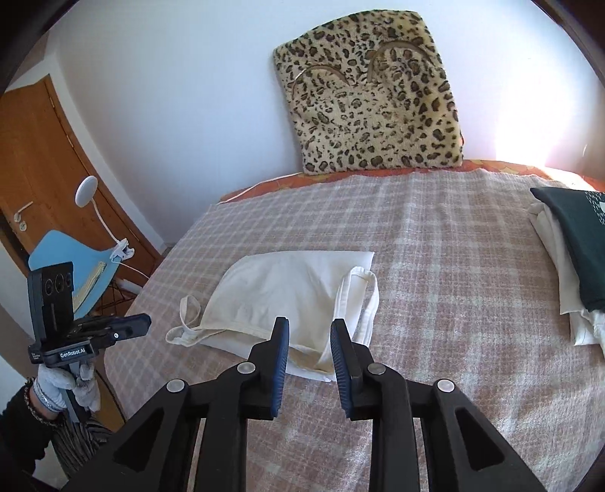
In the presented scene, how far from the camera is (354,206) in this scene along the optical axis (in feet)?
1.328

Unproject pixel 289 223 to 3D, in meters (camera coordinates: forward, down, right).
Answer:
(0.447, -0.070, -0.029)

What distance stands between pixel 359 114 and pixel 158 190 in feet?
3.621

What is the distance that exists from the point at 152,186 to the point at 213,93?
751 mm

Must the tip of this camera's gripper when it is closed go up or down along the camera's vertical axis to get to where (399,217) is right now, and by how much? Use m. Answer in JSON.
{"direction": "up", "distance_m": 0.104}

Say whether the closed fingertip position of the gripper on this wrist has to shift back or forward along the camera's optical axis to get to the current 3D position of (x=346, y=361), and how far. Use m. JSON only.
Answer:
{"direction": "back", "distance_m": 0.050}

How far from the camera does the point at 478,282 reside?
224mm

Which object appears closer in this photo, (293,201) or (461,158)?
(461,158)

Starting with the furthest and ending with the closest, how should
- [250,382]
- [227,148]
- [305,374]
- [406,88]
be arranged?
1. [227,148]
2. [406,88]
3. [305,374]
4. [250,382]

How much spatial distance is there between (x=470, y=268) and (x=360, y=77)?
1.327ft

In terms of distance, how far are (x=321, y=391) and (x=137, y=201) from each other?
5.339 feet

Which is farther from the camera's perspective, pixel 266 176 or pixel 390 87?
pixel 266 176

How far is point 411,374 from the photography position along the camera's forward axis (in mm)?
195

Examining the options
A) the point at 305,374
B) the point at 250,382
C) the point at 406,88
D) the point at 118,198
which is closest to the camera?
the point at 250,382

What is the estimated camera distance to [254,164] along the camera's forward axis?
70.3 centimetres

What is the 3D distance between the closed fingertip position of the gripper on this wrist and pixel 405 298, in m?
0.177

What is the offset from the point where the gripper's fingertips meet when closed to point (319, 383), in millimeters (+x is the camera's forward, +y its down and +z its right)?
(81, 87, 14)

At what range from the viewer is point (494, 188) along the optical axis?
27.8 centimetres

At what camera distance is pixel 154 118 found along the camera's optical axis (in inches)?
26.38

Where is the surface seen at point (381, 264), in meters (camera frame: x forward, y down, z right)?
(0.301, 0.006, 0.103)

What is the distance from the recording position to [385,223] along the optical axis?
1.137ft

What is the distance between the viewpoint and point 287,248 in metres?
0.399

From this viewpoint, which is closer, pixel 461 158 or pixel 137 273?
pixel 461 158

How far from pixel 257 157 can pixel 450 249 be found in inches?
24.36

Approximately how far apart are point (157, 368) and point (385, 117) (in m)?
0.590

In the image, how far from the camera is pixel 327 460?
147mm

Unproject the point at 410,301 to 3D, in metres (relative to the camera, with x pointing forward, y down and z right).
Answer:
(0.255, 0.049, 0.126)
